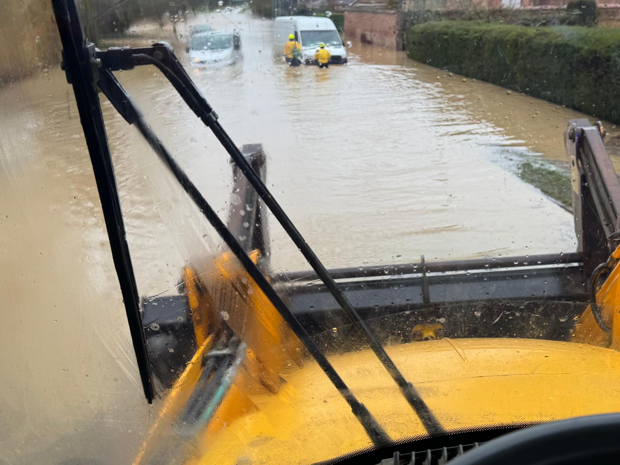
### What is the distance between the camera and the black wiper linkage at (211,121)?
about 99.3 cm

